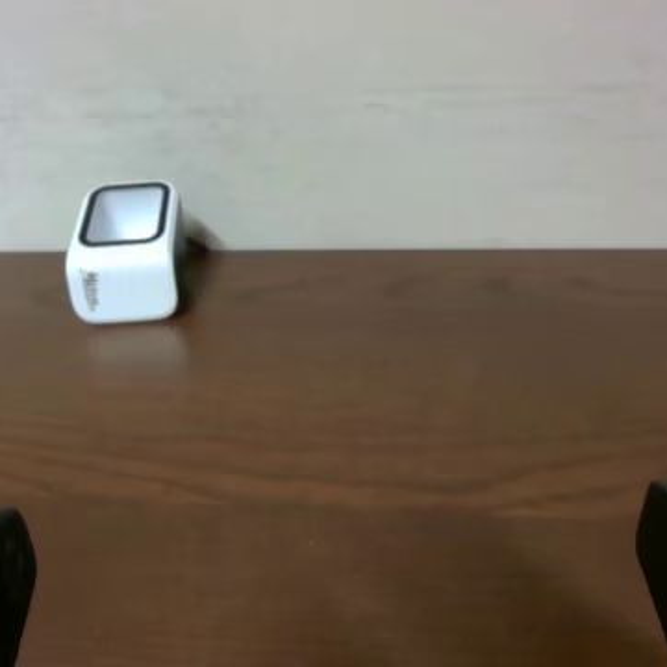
Tell me which way, left or right, the TCP should go for the scanner at pixel [125, 251].
From what I can see, left.
Depth reading at the scanner at pixel [125, 251]?
Close to 47.6 centimeters.
